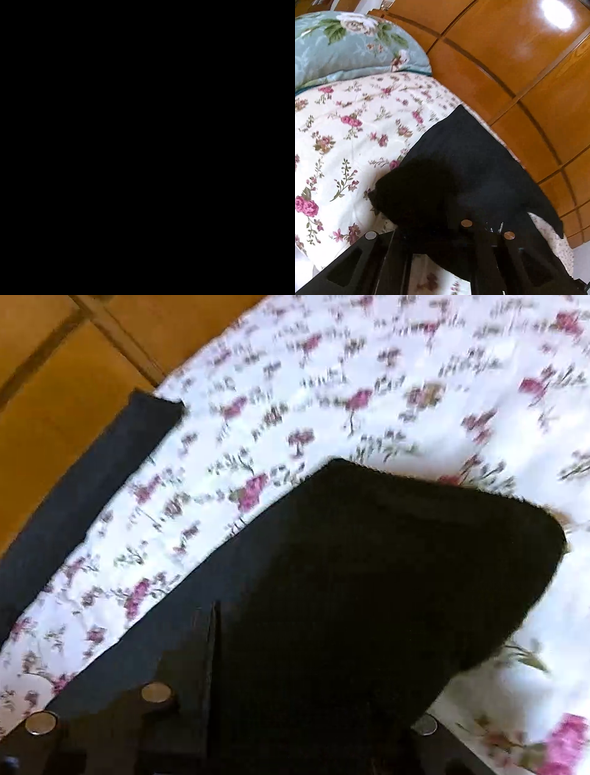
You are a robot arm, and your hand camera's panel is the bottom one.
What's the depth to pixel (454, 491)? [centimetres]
Approx. 14.9cm
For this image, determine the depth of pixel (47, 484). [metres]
Approx. 0.442m
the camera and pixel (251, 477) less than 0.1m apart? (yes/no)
No
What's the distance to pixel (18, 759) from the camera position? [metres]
Approx. 0.046m
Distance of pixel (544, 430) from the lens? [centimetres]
Approx. 16.2cm
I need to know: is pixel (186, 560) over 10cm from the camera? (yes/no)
Yes
